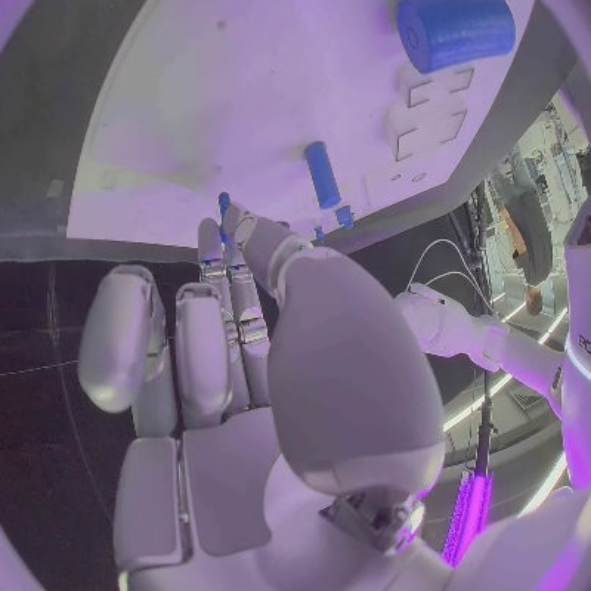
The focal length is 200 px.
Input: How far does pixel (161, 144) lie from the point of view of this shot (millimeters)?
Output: 93 mm
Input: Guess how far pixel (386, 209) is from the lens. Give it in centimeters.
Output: 37 cm
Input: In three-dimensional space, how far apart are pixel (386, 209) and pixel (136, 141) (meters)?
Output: 0.41 m
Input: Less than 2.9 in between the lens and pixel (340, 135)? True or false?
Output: false
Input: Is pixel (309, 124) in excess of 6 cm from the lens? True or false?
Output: true
